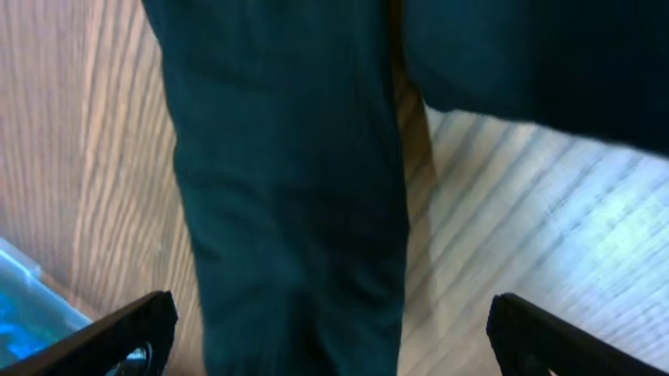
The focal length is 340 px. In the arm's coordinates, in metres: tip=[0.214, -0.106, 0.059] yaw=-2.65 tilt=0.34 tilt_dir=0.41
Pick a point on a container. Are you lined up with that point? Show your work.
Container: pixel (21, 303)
Where the gripper would land: (367, 236)
Error right in the picture ≈ -0.303 m
Error up in the picture ≈ -0.140 m
Picture right, in the arm's axes = (cos(yaw), sin(yaw)) = (cos(-2.65), sin(-2.65)) = (-0.882, -0.472)
Picture up, in the arm's axes = (-sin(yaw), cos(yaw)) = (0.472, -0.882)
Move = error right · picture right + error up · picture up = -0.303 · (-0.882, -0.472) + (-0.140) · (0.472, -0.882) = (0.201, 0.266) m
New position = tip + move = (0.214, -0.106) + (0.201, 0.266) = (0.415, 0.160) m
Distance to move = √(0.201² + 0.266²) = 0.333 m
Lined up (within 0.02 m)? 0.333 ≥ 0.02, so no
